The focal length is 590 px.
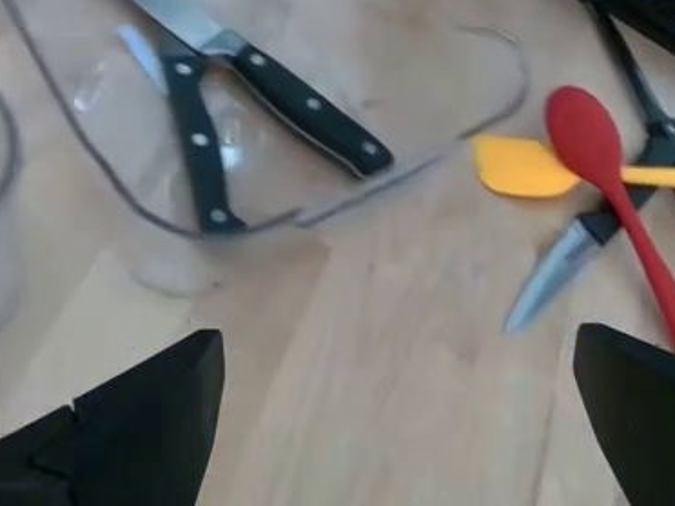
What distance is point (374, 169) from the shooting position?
30.2 cm

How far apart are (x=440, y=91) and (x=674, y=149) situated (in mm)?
167

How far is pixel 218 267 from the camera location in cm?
27.6

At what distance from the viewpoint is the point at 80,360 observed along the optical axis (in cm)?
24.4

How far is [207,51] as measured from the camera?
29.7 centimetres

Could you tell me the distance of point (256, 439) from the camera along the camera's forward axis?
0.26 m

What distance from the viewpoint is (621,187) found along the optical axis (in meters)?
0.35

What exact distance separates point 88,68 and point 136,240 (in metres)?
0.09

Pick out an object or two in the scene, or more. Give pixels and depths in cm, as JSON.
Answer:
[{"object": "yellow spatula", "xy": [536, 169], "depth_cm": 35.0}, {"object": "red spoon", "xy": [588, 138], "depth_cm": 34.7}]

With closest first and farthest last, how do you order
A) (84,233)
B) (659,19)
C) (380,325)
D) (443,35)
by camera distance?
1. (84,233)
2. (380,325)
3. (443,35)
4. (659,19)

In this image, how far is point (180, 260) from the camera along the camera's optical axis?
27.2 centimetres

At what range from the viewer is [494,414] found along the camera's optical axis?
0.973 ft

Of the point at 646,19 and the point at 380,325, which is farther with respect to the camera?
the point at 646,19

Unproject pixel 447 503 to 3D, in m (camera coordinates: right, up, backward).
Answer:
(0.051, -0.116, -0.273)

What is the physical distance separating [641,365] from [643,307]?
300mm

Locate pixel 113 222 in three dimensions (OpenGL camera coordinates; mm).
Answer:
(-102, 14, -268)

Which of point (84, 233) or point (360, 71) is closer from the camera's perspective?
point (84, 233)

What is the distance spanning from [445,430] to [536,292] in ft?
0.32
